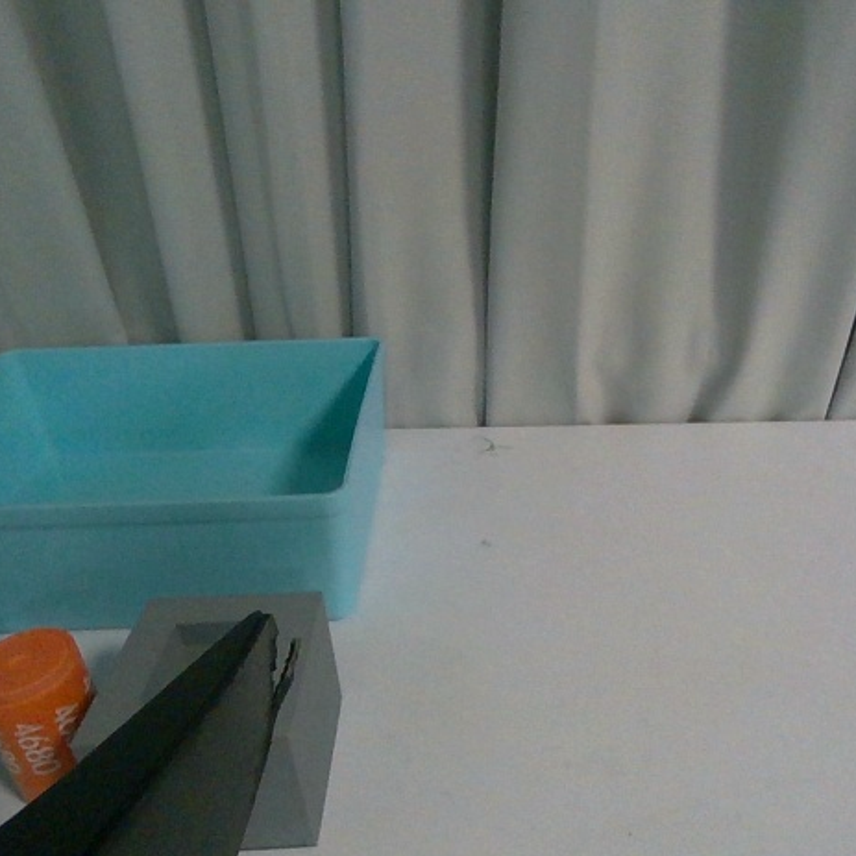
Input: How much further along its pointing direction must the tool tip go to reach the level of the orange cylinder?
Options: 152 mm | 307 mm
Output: 152 mm
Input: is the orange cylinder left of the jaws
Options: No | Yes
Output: Yes
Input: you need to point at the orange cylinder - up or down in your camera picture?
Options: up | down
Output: down
